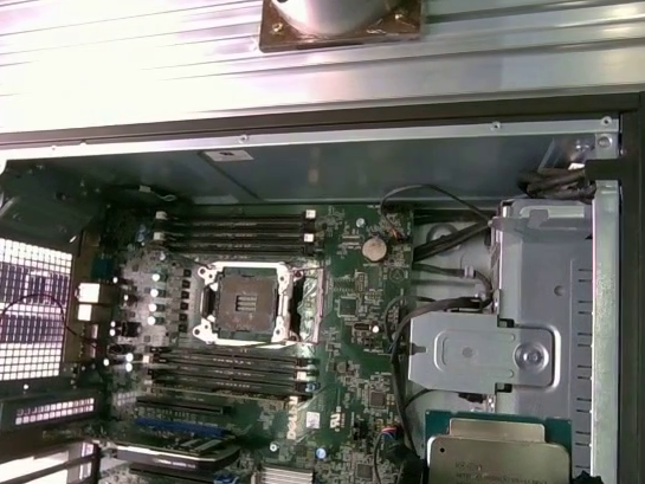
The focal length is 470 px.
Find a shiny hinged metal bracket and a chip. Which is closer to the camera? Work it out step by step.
Shiny hinged metal bracket: pixel (462, 350), depth ≈ 28.3 cm
Chip: pixel (378, 400), depth ≈ 37.0 cm
Depths: 28.3 < 37.0
Answer: shiny hinged metal bracket
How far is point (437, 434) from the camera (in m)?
0.140
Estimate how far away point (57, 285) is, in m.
0.405
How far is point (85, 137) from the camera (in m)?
0.294
